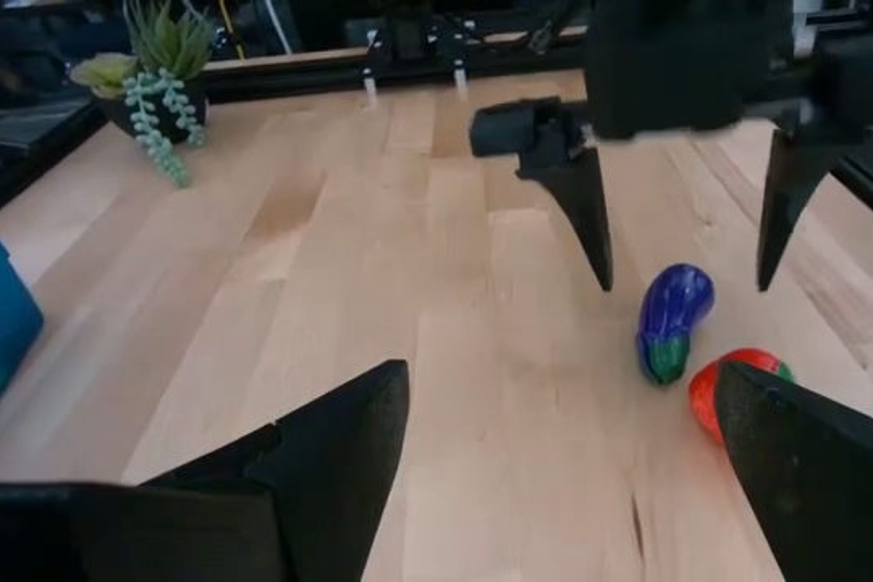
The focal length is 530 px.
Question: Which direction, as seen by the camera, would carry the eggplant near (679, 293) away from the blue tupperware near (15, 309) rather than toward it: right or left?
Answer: Right

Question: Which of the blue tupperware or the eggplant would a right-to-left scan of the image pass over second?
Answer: The blue tupperware

